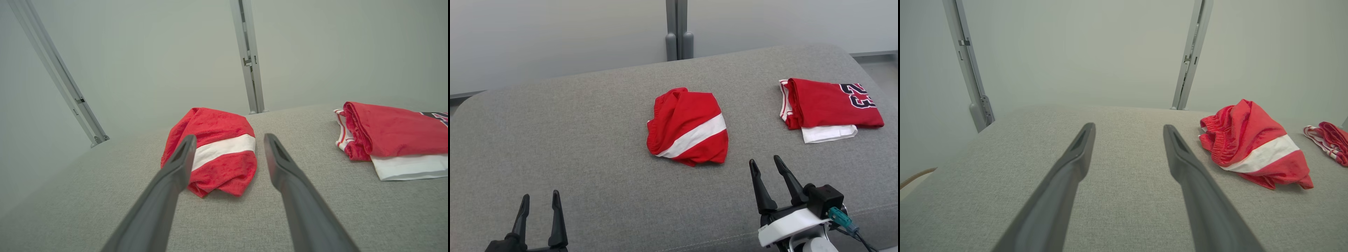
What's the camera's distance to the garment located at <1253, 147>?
roughly 28.3 cm
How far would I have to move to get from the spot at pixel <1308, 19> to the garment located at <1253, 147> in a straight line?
roughly 87.9 cm
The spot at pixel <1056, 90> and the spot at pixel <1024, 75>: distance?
roughly 15.9 cm
